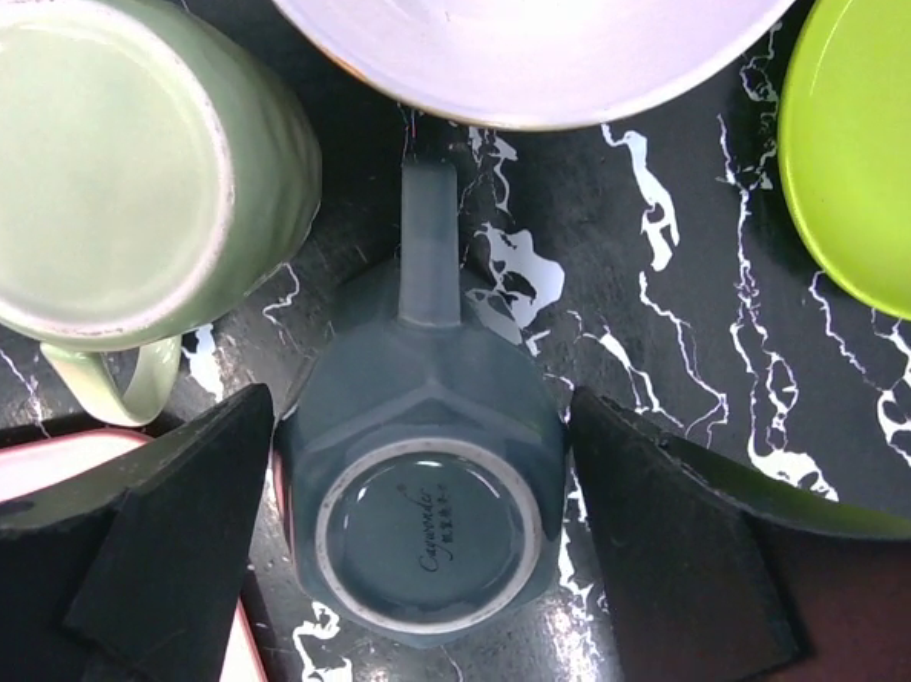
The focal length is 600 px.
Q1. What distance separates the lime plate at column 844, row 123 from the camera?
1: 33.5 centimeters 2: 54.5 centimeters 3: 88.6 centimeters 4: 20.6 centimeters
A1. 4

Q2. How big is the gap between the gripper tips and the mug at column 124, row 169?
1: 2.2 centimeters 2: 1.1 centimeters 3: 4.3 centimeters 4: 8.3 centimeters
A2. 4

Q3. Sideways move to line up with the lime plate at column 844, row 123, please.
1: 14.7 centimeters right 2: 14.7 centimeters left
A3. 1

